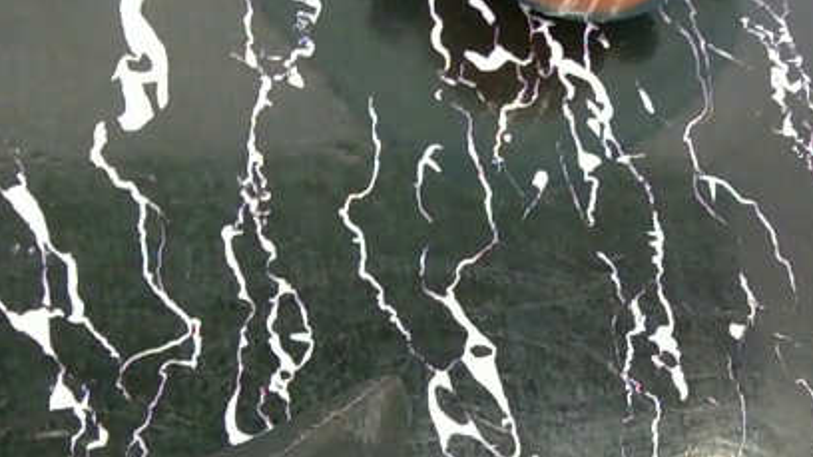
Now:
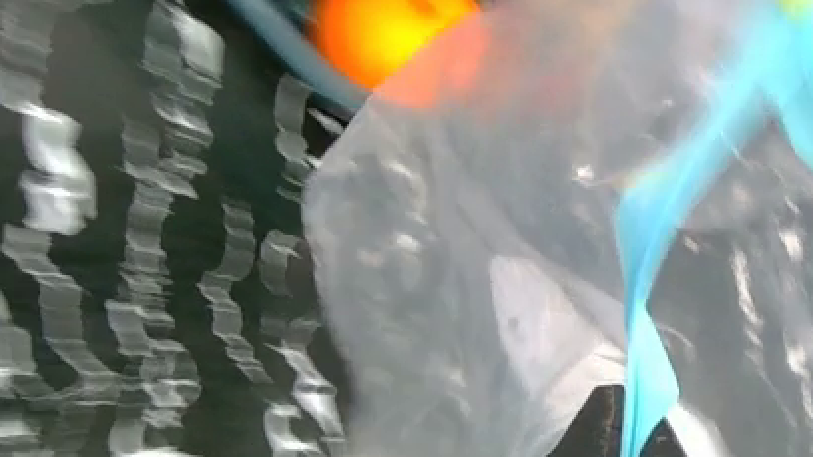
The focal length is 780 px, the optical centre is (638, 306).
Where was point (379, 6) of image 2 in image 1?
out of view
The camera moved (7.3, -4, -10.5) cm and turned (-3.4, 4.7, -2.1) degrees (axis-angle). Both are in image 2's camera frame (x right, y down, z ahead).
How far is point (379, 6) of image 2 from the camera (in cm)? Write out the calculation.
Match in image 1: out of view, so can't triangulate
Estimated depth ≈ 32.5 cm
